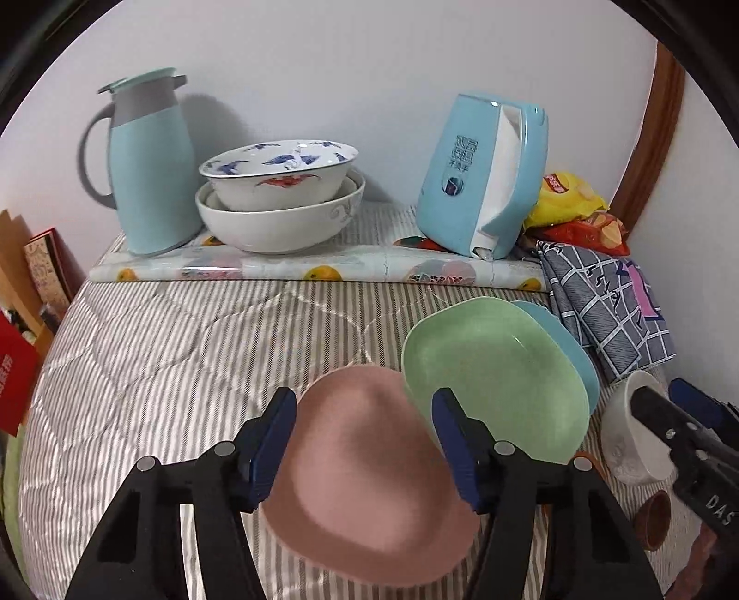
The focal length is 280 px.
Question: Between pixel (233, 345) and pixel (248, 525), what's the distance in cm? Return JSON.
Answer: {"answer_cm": 15.1}

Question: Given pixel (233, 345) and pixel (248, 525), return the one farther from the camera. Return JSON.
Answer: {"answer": "pixel (233, 345)"}

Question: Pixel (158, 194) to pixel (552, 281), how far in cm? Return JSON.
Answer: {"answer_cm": 47.8}

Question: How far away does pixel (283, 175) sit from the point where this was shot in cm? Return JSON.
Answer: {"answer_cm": 21.4}

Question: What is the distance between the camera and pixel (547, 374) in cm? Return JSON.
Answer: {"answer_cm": 19.3}

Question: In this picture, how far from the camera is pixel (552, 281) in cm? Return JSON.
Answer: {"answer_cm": 28.3}

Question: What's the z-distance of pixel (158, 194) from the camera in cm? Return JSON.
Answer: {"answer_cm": 24.4}

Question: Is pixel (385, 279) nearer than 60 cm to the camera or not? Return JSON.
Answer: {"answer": true}

